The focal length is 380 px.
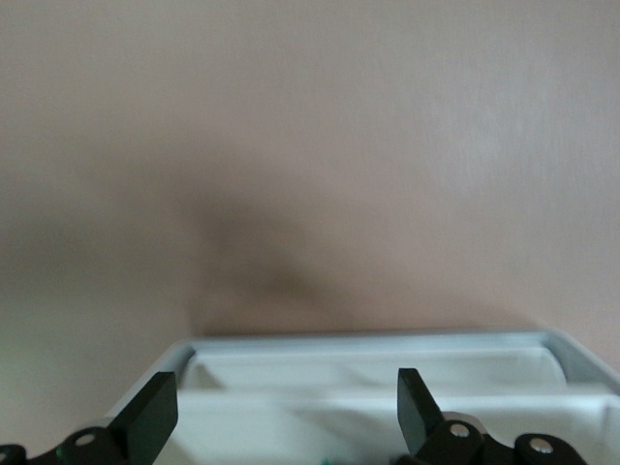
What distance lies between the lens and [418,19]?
230 mm

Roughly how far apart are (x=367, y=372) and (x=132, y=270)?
196 mm

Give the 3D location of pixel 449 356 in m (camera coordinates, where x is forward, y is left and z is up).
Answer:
(0.250, -0.092, -0.081)

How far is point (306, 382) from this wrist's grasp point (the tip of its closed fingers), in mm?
107

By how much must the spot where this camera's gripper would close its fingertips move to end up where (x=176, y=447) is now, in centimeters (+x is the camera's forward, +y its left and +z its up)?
(4.8, 6.7, -5.8)

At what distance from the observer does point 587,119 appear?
232 mm

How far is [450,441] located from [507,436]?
0.118m

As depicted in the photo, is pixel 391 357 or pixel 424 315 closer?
pixel 391 357

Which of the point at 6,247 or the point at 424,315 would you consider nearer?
the point at 424,315

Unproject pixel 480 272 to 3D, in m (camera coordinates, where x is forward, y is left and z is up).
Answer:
(0.263, -0.118, -0.025)

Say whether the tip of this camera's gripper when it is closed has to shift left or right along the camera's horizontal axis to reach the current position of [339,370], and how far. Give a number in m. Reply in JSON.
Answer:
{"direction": "right", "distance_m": 0.029}

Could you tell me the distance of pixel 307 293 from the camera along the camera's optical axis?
0.924ft

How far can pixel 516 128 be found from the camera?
238 mm

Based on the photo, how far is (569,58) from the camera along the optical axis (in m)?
0.226

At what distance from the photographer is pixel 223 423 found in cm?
20.4

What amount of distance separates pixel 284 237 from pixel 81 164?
162 mm

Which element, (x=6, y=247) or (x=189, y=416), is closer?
(x=189, y=416)

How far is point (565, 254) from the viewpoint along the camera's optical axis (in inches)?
9.97

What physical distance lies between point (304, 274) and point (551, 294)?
0.175m

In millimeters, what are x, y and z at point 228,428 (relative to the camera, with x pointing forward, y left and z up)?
(205, 47, -105)

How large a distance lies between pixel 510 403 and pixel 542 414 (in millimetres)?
16

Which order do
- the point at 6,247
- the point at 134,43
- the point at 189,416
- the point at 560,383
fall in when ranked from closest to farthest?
the point at 189,416, the point at 560,383, the point at 134,43, the point at 6,247

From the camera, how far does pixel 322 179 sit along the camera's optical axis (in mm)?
261

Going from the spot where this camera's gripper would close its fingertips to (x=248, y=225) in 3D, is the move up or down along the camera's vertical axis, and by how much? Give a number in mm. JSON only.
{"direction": "up", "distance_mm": 71}

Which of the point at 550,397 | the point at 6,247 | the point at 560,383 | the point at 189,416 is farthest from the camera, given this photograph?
the point at 6,247

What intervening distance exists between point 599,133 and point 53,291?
0.416m

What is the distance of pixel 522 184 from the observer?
246 mm
